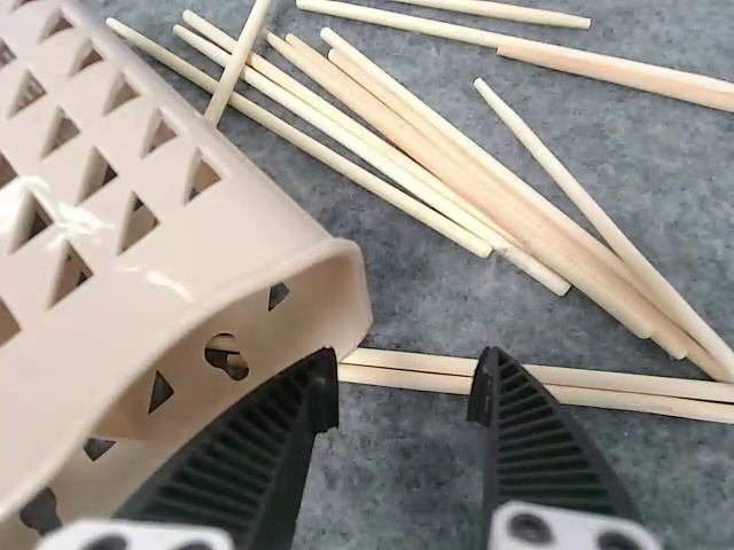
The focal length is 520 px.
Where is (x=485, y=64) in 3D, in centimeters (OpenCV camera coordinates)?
(4.5, -9.0, 22.2)

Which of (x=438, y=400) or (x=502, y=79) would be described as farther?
(x=502, y=79)

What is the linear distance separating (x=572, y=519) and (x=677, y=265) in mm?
136

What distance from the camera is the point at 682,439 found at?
158 mm

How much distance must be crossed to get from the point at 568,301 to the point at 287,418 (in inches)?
4.34

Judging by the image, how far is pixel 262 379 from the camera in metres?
0.164

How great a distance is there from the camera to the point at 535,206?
185mm

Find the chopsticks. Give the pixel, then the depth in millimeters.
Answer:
(437, 149), 197 millimeters

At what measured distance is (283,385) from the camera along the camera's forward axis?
0.114m

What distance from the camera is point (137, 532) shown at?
71 mm

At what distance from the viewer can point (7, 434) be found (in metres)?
0.086

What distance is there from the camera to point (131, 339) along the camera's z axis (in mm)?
91

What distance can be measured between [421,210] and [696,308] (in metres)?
0.098

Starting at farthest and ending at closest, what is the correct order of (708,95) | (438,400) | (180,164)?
1. (708,95)
2. (438,400)
3. (180,164)

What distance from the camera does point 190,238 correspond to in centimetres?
9.9

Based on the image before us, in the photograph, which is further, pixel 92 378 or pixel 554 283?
pixel 554 283

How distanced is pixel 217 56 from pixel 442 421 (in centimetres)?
17.6

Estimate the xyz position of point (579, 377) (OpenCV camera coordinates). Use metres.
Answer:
(0.062, 0.032, 0.162)
